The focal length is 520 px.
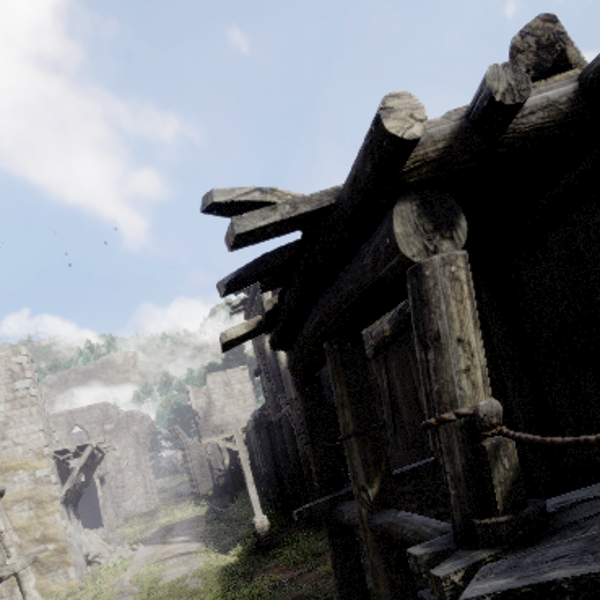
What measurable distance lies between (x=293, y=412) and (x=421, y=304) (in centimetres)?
1783

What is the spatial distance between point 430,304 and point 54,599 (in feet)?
79.0

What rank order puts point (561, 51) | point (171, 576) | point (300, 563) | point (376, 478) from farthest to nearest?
point (171, 576)
point (300, 563)
point (376, 478)
point (561, 51)

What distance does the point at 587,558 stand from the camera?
6.23 ft

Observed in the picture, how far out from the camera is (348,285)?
14.7 ft

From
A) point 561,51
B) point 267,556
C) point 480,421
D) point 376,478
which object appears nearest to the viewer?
point 480,421

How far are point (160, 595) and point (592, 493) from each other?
15.7 meters

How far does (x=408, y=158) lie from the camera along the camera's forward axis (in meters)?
3.50

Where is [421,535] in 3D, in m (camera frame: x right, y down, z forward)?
(0.92, 1.77, 3.61)

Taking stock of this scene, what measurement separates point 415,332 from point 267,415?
25.3m

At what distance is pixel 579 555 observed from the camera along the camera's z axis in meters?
1.96

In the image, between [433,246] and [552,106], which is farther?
[552,106]

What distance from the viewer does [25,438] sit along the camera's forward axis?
2432 cm

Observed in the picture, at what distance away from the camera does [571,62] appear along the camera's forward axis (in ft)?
14.2

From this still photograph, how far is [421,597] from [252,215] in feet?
10.0

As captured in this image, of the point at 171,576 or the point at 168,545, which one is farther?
the point at 168,545

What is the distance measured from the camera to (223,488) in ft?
150

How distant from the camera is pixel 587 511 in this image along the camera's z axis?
2706 millimetres

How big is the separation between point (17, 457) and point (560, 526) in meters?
26.2

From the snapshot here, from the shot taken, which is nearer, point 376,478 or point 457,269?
point 457,269

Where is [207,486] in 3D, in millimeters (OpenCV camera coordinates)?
(-8550, 17632, 47611)

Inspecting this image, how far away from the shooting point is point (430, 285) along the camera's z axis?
3287mm

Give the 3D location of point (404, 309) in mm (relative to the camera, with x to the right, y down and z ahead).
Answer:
(1763, 195, 8608)
